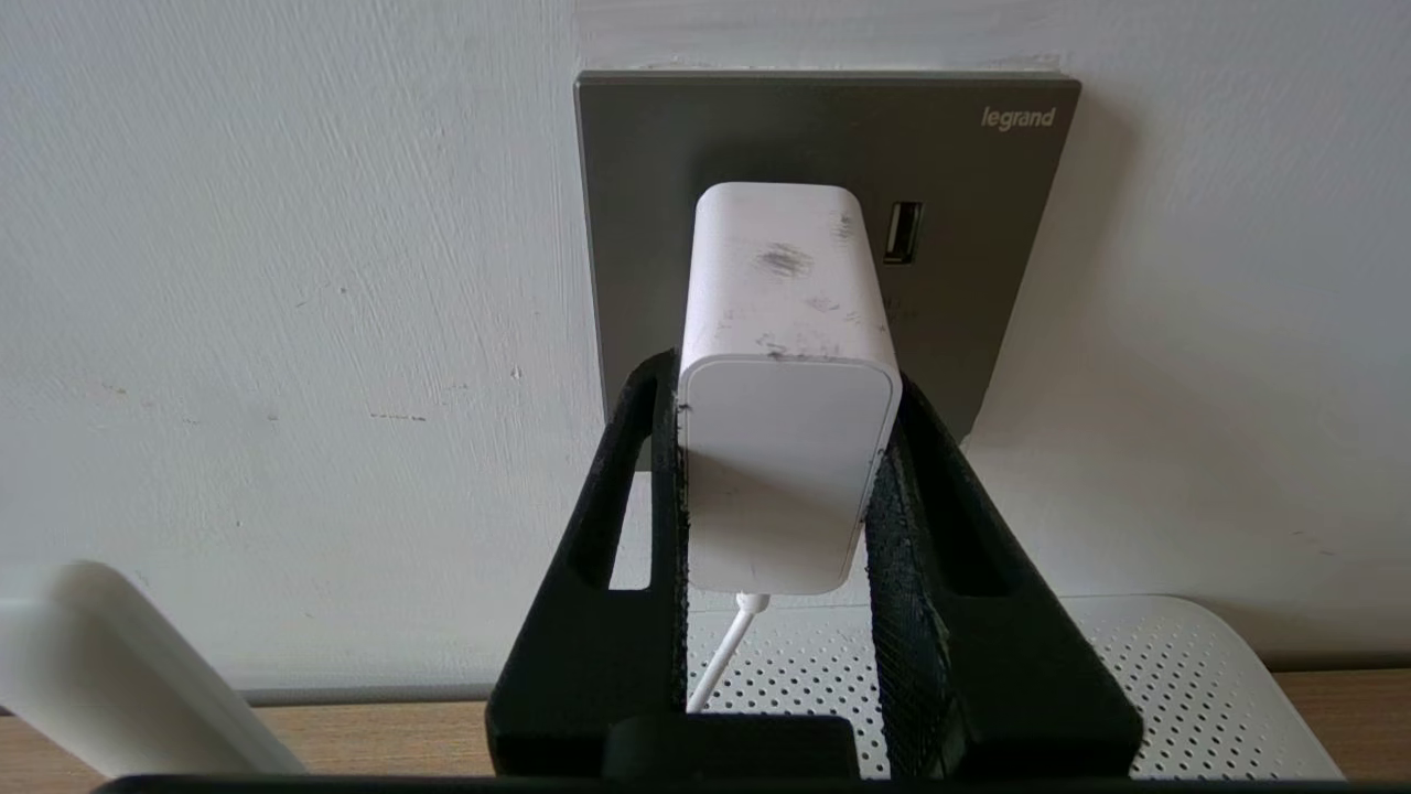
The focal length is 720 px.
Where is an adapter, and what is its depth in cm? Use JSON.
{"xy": [786, 386], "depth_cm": 9.4}
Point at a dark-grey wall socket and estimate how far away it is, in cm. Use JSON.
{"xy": [826, 133], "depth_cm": 12.3}
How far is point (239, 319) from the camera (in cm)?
15.3
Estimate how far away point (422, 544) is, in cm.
19.9
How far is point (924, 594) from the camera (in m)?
0.076
